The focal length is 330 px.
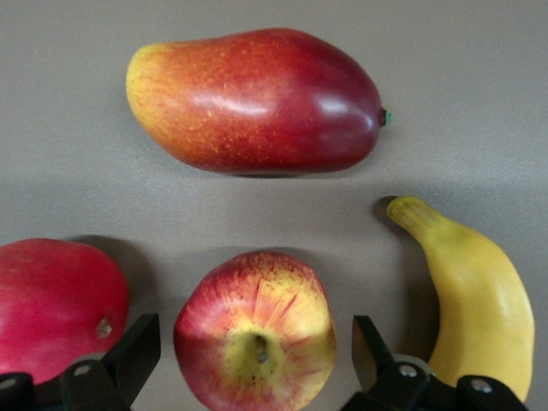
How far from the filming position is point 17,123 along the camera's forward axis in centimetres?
19.3

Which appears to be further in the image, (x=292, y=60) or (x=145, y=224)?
(x=145, y=224)

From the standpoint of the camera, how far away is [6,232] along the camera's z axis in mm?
196

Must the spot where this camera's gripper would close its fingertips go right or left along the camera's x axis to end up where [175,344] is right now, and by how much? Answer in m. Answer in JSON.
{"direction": "left", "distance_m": 0.033}

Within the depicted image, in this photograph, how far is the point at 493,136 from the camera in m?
0.187

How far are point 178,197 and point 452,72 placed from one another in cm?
17.2

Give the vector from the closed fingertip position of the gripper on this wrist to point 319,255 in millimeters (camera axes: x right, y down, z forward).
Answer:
(35, -35, 29)

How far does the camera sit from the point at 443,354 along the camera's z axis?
17.2 centimetres

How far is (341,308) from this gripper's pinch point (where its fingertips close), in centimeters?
5.7

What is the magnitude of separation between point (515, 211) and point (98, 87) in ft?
0.824

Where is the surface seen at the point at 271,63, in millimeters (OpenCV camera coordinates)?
(-2, -58, 132)

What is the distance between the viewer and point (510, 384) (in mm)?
155

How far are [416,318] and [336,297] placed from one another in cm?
4.9

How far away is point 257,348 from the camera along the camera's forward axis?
13.8 centimetres

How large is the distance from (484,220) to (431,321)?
0.066 metres

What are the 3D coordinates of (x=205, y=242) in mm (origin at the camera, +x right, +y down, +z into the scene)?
(-42, 20, 194)

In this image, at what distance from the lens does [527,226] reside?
189 millimetres

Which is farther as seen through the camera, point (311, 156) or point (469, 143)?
point (469, 143)

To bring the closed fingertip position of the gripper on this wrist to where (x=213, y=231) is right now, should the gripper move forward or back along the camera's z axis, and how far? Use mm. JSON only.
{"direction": "forward", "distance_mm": 29}

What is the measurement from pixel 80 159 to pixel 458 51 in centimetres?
22.6

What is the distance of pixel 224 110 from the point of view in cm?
13.5

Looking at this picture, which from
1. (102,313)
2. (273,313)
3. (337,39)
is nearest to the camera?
(273,313)

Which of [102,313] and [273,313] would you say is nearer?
[273,313]

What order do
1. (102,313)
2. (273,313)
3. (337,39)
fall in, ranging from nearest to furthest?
(273,313) < (102,313) < (337,39)

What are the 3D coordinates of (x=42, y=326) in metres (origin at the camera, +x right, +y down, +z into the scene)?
(-0.094, 0.047, 0.131)

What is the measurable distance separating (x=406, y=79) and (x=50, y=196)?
0.217m

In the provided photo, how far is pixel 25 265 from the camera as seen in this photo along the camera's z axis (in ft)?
0.465
